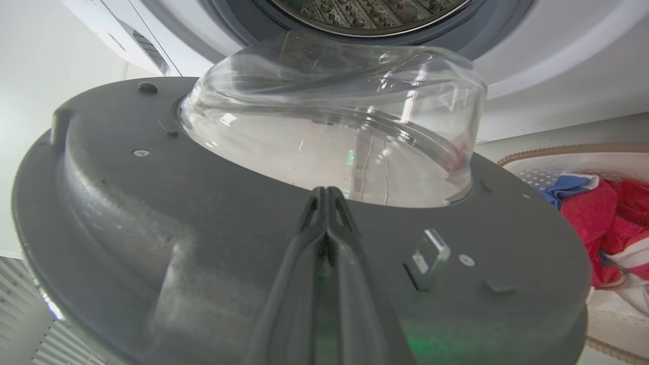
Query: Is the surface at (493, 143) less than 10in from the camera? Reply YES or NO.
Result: NO
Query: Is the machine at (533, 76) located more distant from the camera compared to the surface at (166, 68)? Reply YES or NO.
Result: NO
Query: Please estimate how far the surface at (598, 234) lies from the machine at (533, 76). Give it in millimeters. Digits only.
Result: 255
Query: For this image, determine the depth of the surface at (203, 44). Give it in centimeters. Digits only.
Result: 36.8
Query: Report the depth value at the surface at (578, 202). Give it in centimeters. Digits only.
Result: 35.8
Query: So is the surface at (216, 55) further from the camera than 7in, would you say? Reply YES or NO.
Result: YES
